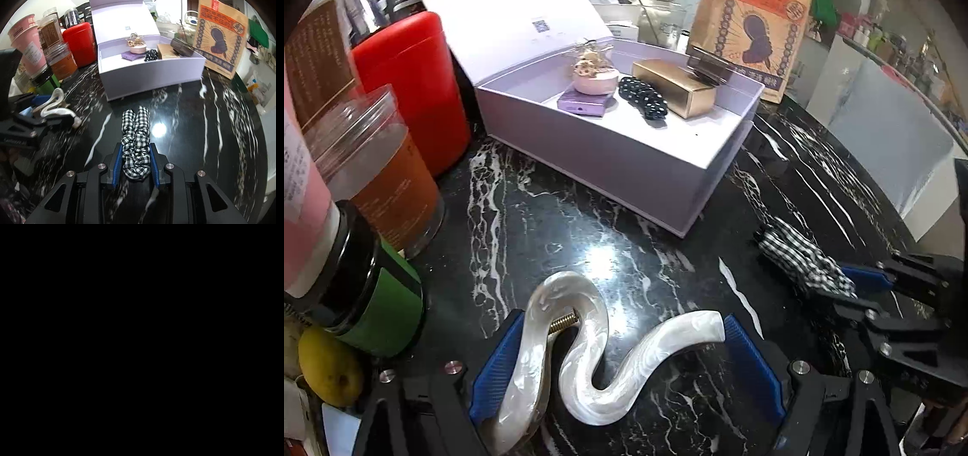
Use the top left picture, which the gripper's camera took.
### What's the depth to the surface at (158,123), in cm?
Roughly 15.4 centimetres.

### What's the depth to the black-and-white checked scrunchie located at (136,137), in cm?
Roughly 11.4 centimetres.

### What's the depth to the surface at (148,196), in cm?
Roughly 9.7 centimetres.

